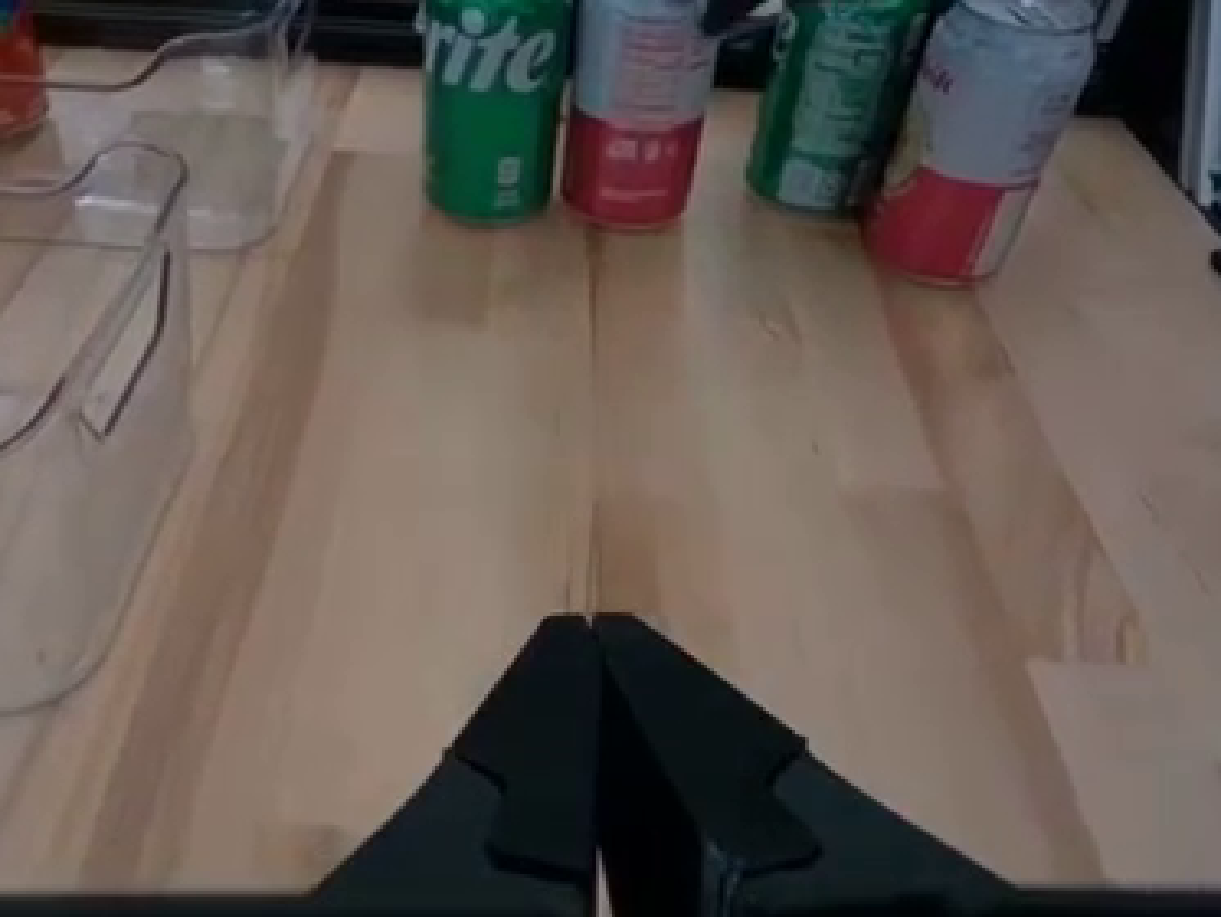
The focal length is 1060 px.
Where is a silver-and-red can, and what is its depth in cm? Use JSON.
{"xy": [643, 73], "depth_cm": 47.0}
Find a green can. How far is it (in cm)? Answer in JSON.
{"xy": [495, 11], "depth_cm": 45.2}
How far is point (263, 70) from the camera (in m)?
0.50
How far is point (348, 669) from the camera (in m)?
0.33
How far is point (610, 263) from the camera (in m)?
0.51
